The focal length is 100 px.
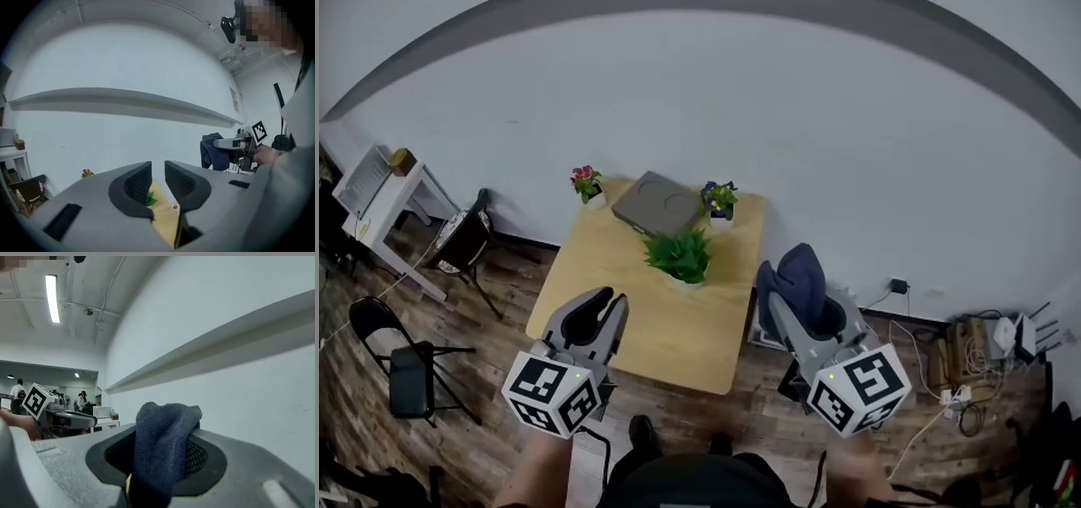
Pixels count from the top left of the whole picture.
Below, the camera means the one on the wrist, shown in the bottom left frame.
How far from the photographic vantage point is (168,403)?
804 mm

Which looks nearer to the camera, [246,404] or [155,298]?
[246,404]

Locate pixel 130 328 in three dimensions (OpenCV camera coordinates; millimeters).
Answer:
(-405, -781, 1268)

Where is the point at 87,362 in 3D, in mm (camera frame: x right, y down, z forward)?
(-2280, -624, 2736)

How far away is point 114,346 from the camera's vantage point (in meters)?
1.979

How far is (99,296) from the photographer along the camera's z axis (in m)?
1.481

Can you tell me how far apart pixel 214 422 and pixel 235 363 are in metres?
0.349

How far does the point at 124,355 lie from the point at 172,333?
36.58 inches

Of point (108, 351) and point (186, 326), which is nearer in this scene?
point (186, 326)

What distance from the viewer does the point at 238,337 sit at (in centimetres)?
39.8

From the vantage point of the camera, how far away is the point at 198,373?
0.601 metres

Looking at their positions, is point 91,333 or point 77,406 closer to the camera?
point 91,333

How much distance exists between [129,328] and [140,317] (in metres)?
0.367

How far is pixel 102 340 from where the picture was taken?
9.337 feet

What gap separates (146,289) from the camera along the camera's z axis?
39.06 inches

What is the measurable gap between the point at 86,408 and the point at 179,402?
3.042 m

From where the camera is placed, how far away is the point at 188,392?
654mm

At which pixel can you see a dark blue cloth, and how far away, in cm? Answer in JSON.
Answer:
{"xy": [163, 435], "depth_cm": 8.7}
